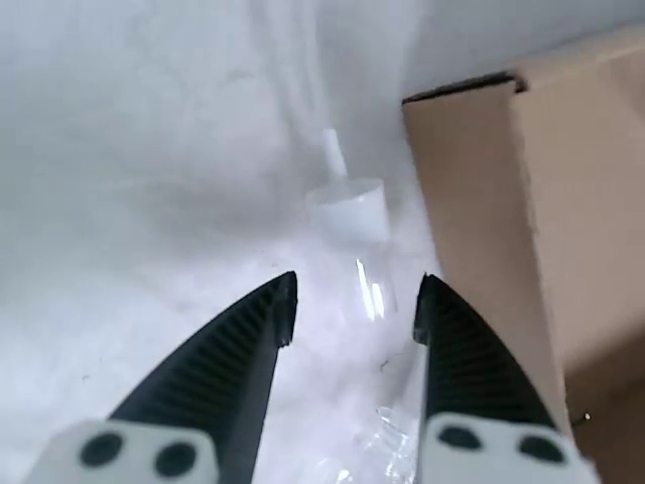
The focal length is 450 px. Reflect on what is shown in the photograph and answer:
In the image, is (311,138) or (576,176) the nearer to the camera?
(311,138)

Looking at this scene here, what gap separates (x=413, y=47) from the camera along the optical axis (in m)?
0.158

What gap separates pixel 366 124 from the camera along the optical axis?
15.7cm

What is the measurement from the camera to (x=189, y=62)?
139mm

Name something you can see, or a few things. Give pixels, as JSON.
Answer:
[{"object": "cardboard box", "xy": [525, 201]}]

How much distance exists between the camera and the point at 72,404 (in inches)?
5.57

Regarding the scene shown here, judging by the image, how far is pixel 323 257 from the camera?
6.35 inches

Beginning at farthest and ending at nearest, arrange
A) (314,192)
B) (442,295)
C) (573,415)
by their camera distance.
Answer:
(573,415) → (314,192) → (442,295)

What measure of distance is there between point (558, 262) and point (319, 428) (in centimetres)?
12.0

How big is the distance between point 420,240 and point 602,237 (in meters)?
0.089

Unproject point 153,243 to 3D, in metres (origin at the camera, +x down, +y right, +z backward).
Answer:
(0.000, -0.056, -0.143)

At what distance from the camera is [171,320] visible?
14.8 centimetres

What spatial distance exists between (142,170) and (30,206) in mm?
32

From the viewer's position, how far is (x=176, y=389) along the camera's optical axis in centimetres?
9.1

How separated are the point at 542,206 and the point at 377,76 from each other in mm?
88

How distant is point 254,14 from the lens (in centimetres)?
14.0

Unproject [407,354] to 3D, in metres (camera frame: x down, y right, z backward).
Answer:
(0.044, 0.029, -0.177)

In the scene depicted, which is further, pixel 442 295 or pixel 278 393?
pixel 278 393
